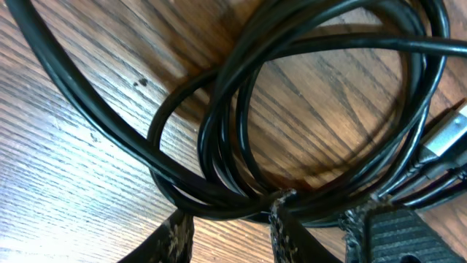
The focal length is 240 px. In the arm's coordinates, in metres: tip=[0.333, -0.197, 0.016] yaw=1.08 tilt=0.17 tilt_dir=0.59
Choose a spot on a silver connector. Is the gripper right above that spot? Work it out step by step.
Silver connector: at (446, 132)
Going straight down, the gripper lands at: (226, 187)
Offset right in the picture ~ 0.104 m
Offset up in the picture ~ 0.022 m
Picture right, in the arm's axes = (cos(yaw), sin(yaw)) = (cos(1.08), sin(1.08)) = (0.471, 0.882)
Picture up, in the arm's axes = (-sin(yaw), cos(yaw)) = (-0.882, 0.471)
Move = offset right * picture right + offset up * picture up = 0.104 * (0.471, 0.882) + 0.022 * (-0.882, 0.471) = (0.030, 0.102) m
New position = tip + move = (0.333, -0.197) + (0.030, 0.102) = (0.363, -0.095) m
Distance to move = sqrt(0.030**2 + 0.102**2) = 0.106 m
Lined up (within 0.02 m)? 0.106 >= 0.02, so no
